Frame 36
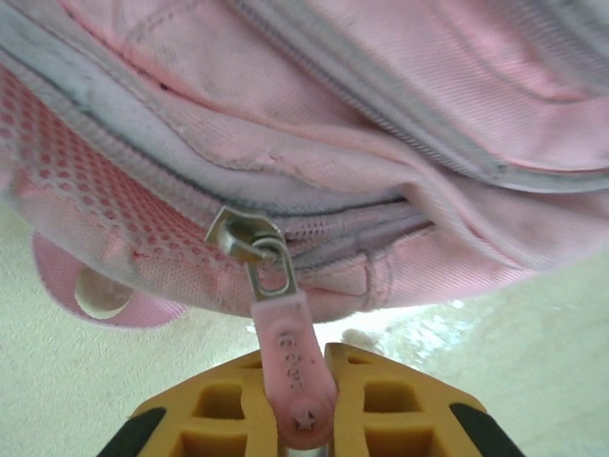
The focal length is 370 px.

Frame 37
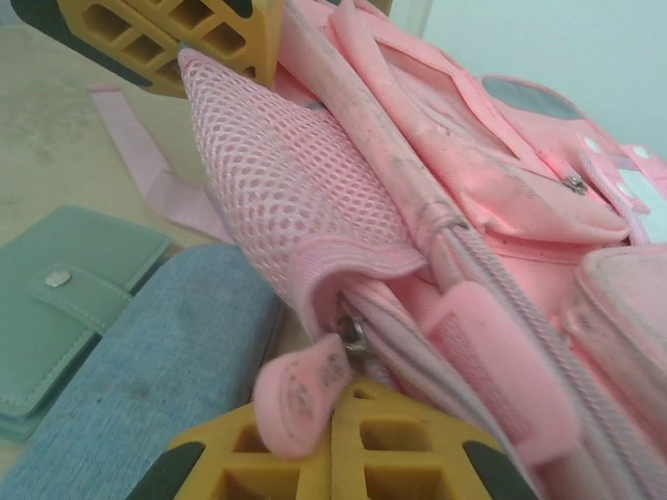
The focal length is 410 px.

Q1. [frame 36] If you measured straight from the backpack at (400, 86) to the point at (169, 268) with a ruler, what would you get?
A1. 67 millimeters

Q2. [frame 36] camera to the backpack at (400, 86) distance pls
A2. 84 millimeters

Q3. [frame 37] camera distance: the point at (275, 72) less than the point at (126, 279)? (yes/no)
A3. yes

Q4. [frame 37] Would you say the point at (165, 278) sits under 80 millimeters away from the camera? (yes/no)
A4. no

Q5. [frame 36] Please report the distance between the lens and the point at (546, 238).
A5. 96 millimeters

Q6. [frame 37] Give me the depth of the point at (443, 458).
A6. 59 millimeters

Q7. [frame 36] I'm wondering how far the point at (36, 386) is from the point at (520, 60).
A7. 194 millimeters

